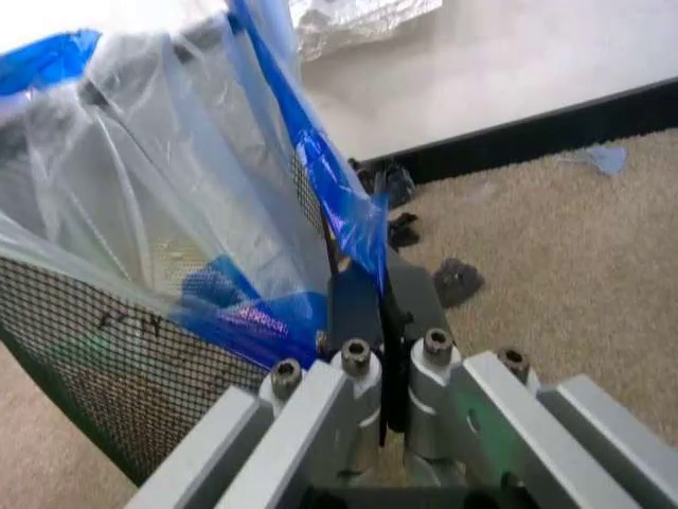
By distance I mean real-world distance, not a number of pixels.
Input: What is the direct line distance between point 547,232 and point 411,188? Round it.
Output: Roughly 0.21 m.
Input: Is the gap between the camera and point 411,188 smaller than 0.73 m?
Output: Yes.
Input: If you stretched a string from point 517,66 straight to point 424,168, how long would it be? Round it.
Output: Roughly 0.17 m.
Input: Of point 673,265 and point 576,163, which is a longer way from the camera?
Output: Point 576,163.
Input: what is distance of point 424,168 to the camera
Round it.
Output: Roughly 0.57 m.
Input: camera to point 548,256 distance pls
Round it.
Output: Roughly 0.39 m.
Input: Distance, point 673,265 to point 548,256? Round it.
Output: Roughly 0.10 m.
